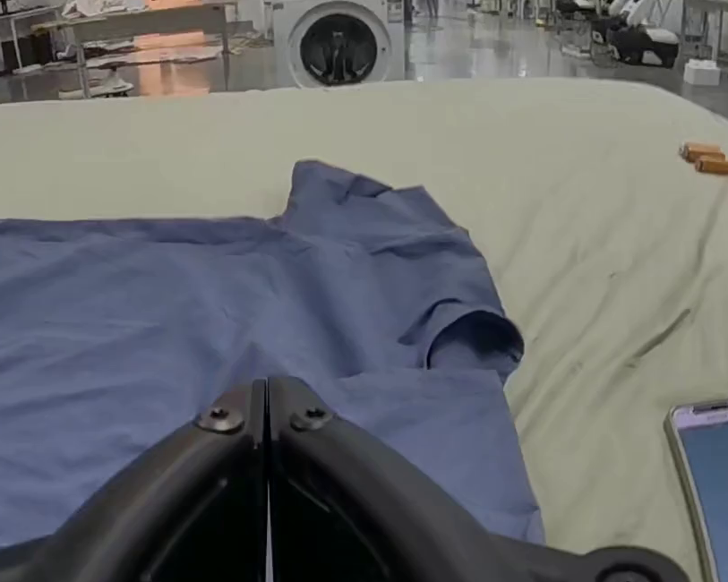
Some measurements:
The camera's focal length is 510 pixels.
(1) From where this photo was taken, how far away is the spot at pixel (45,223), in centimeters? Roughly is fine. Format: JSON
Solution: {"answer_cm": 50}
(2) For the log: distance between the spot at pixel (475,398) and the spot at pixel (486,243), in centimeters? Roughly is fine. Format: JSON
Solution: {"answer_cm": 22}
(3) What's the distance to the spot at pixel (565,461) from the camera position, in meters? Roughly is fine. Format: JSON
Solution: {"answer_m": 0.30}
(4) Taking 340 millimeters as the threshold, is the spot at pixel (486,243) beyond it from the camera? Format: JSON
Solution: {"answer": true}
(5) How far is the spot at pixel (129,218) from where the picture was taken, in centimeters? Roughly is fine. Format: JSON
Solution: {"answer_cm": 51}
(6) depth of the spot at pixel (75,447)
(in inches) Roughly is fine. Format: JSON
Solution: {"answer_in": 11}
